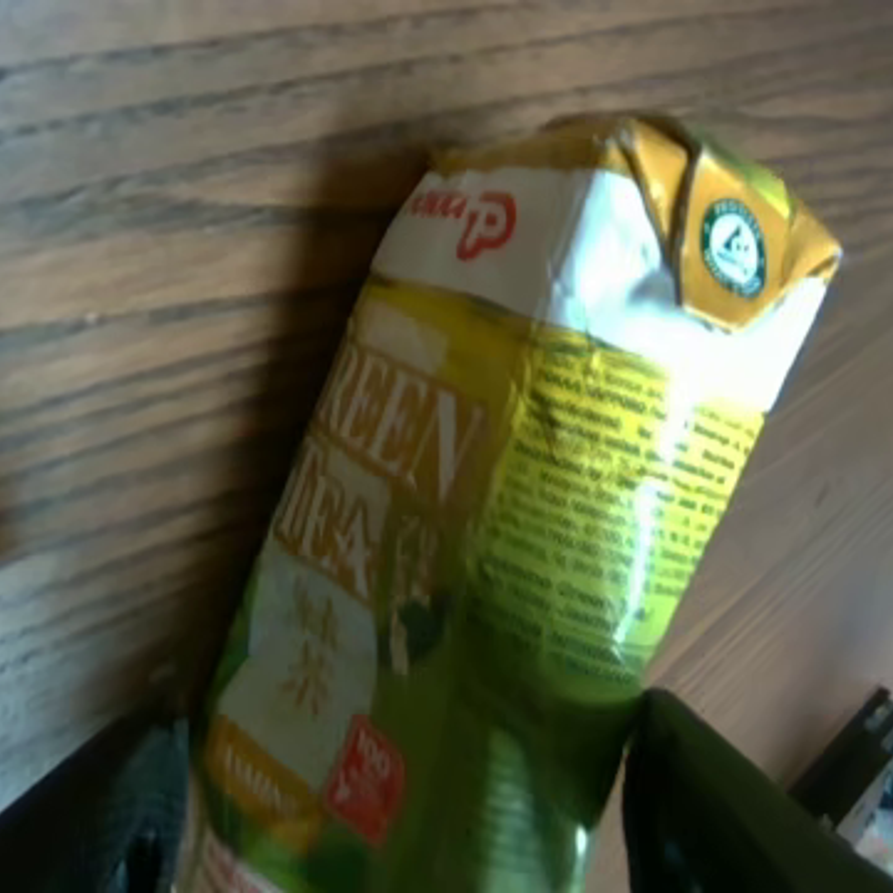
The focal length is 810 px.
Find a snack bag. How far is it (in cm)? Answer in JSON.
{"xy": [604, 264], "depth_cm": 8.4}
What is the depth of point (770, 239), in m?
0.089
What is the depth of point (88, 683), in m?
0.120
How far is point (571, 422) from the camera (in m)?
0.085
